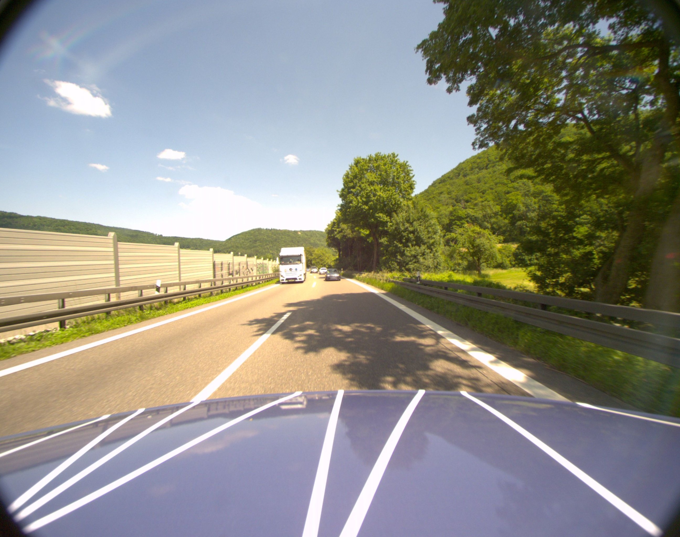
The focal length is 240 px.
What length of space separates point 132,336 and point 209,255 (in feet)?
37.6

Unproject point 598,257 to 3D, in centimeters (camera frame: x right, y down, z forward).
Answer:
(774, -40, 718)

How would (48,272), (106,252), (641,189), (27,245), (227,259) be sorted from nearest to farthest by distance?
1. (641,189)
2. (27,245)
3. (48,272)
4. (106,252)
5. (227,259)

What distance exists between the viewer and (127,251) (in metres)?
10.2

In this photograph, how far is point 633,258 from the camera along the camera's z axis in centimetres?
534

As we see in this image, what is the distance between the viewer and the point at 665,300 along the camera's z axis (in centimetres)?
412

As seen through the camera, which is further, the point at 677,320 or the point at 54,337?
the point at 54,337

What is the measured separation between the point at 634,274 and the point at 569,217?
2108 millimetres

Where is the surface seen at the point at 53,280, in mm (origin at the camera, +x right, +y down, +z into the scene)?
(-9091, 287, 7530)

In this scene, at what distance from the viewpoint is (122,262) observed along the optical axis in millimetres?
9955

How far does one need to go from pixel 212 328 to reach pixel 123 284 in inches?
239

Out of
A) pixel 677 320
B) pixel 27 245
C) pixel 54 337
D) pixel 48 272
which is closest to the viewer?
pixel 677 320

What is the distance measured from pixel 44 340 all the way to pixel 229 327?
4.13 meters

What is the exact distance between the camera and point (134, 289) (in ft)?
28.7

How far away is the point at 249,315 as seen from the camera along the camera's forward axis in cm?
891

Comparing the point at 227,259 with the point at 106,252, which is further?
the point at 227,259

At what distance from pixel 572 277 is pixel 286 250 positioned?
78.8 ft

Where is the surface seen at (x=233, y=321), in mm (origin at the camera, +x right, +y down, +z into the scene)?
(-3656, 1706, 8107)

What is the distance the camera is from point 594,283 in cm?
634

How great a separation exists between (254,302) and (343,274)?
28.2 m

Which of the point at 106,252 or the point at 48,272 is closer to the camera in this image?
the point at 48,272

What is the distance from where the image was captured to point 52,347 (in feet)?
18.5

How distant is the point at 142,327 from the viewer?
7719mm
